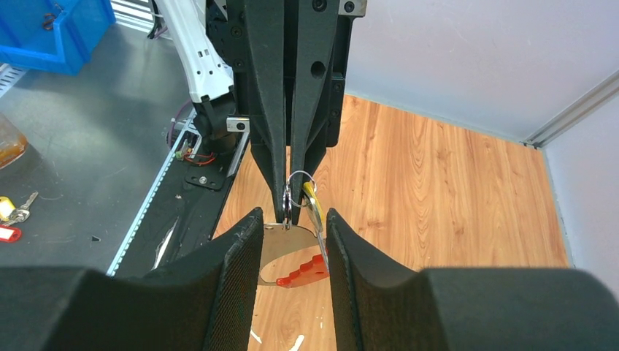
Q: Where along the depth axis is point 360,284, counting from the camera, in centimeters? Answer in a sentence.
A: Point 360,284 appears at a camera distance of 6.2 cm.
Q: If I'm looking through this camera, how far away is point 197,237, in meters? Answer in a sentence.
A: The distance from the camera to point 197,237 is 0.534 m.
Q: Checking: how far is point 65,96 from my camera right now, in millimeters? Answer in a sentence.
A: In this image, the depth of point 65,96 is roughly 621 mm.
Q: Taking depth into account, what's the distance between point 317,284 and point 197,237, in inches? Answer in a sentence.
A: The actual distance between point 317,284 and point 197,237 is close to 8.6 in.
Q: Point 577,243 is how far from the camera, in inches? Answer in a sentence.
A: The estimated depth of point 577,243 from the camera is 26.3 in.
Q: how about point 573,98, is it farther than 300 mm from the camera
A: yes
